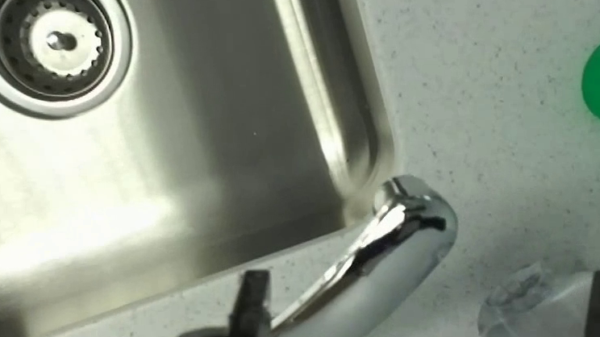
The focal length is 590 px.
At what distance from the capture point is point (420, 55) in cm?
32.5

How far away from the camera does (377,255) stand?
0.629ft

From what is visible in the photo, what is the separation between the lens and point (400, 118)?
0.330 metres

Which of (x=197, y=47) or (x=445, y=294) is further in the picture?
(x=197, y=47)

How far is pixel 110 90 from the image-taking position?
46.8cm

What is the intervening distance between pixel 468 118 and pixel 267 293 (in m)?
0.225

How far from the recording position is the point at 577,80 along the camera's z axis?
0.336 meters

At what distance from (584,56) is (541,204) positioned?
0.086 metres

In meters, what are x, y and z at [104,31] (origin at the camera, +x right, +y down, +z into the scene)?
(-0.148, -0.103, 0.462)

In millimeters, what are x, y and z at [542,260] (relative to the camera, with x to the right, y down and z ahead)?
(147, 56, 354)

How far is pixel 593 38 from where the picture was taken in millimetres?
333

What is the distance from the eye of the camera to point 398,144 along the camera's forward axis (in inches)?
13.17

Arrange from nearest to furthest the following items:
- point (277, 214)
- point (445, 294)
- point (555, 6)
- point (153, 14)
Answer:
1. point (555, 6)
2. point (445, 294)
3. point (153, 14)
4. point (277, 214)

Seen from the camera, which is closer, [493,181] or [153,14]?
[493,181]

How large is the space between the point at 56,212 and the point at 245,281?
0.372 metres

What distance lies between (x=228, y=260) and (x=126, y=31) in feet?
0.622

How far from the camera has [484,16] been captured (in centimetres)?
32.5

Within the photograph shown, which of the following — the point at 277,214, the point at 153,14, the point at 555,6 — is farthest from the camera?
the point at 277,214

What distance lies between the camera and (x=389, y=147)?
362 millimetres

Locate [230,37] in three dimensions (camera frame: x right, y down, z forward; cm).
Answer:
(-5.2, -9.8, 45.8)

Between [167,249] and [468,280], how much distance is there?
0.246 m

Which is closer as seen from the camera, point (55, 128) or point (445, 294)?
point (445, 294)

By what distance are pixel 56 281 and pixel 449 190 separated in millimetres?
322
